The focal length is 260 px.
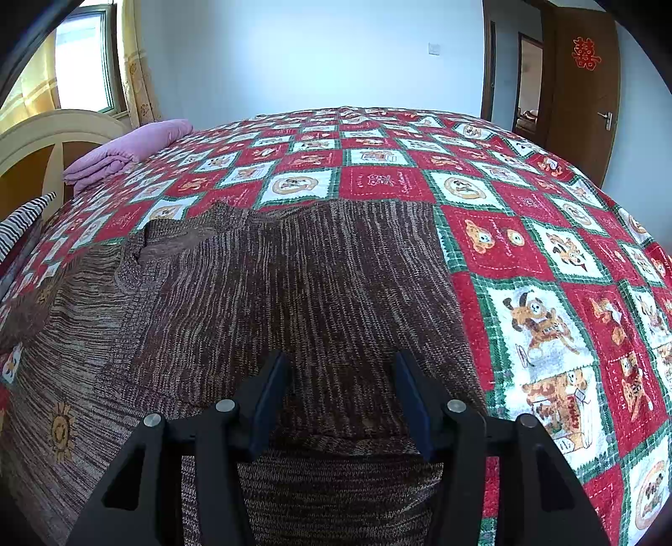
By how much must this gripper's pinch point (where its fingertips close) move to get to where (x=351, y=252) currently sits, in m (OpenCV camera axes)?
(0.007, -0.059, 0.028)

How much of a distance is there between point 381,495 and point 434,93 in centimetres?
220.4

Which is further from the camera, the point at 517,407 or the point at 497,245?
the point at 497,245

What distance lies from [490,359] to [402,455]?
6.7 cm

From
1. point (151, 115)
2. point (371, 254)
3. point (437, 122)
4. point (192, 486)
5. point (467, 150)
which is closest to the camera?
point (192, 486)

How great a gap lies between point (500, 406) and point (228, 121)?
84.73 inches

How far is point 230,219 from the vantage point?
0.661 feet

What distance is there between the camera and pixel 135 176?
49.3 cm

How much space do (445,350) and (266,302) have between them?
98 mm

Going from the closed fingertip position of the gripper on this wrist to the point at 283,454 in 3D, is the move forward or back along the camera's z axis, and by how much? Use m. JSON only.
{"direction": "back", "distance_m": 0.040}

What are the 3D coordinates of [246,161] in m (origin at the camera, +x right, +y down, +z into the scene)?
(-0.155, -0.214, 0.379)

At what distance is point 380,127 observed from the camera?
49.1 centimetres

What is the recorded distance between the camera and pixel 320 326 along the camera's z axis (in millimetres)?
127

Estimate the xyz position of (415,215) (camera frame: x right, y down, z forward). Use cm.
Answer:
(5.7, -5.4, 17.8)

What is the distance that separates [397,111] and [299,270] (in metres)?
0.93

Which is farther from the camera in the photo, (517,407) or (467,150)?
(467,150)

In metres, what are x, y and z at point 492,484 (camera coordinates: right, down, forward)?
(0.068, 0.086, 0.072)

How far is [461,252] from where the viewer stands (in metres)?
0.17

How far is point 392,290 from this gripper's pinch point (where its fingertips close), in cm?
4.6

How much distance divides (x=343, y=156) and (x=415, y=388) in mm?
331

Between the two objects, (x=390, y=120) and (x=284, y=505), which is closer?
(x=284, y=505)

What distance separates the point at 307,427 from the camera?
0.312 ft

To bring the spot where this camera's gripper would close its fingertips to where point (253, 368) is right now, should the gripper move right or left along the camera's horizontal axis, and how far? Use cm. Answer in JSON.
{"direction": "left", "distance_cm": 4.1}

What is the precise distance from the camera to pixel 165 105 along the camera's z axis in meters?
1.28

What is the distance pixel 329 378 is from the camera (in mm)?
108

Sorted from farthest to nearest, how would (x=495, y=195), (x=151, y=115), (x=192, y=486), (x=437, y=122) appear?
1. (x=151, y=115)
2. (x=437, y=122)
3. (x=495, y=195)
4. (x=192, y=486)

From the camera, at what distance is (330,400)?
0.335 ft
